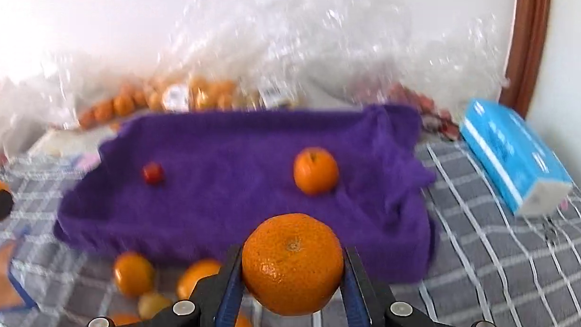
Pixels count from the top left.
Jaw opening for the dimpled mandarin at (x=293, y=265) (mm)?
About 37 mm.
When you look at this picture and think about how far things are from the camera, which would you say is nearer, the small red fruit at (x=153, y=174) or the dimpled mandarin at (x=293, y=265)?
It's the dimpled mandarin.
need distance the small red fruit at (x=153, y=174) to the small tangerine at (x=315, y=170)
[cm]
Close to 17.0 cm.
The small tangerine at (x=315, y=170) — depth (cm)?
Its depth is about 26.3 cm.
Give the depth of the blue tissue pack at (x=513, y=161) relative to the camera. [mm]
The blue tissue pack at (x=513, y=161) sits about 243 mm away.
